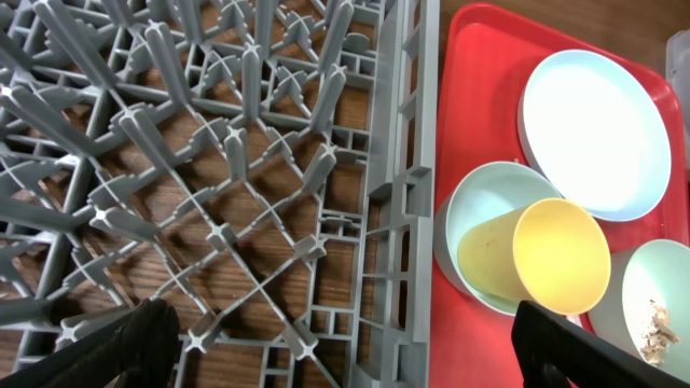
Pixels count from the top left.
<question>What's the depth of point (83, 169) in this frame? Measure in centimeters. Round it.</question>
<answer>approx. 23 centimeters</answer>
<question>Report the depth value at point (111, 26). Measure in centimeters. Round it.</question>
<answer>approx. 26 centimeters</answer>
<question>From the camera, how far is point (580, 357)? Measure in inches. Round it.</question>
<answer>approx. 3 inches</answer>
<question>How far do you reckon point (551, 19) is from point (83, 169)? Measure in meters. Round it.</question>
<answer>approx. 0.49 meters</answer>
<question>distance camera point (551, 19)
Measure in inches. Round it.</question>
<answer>approx. 16 inches</answer>
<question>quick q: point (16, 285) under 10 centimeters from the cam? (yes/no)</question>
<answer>no</answer>
